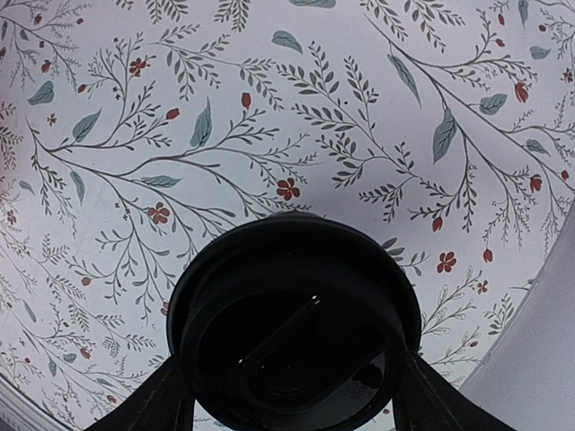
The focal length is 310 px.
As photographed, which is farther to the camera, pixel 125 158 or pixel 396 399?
pixel 125 158

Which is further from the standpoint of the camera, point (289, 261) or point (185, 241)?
point (185, 241)

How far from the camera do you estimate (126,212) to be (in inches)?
7.79

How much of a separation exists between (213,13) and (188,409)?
0.734 ft

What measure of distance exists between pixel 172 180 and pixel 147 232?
0.138 feet

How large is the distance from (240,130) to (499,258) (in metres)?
0.218

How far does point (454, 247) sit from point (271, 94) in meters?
0.166

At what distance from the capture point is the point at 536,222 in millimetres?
198

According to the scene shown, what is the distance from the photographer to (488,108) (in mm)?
183

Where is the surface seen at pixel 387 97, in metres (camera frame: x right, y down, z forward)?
(0.065, -0.076, 0.184)

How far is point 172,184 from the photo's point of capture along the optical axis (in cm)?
19.4

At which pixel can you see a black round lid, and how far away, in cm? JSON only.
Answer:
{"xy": [296, 314], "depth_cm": 8.0}

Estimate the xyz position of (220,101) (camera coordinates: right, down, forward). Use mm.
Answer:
(-44, -72, 185)

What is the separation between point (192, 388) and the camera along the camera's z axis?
0.087m

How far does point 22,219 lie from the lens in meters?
0.199

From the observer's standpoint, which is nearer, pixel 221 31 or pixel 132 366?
pixel 221 31

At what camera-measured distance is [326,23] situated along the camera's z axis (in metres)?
0.176

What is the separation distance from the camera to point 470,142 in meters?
0.188
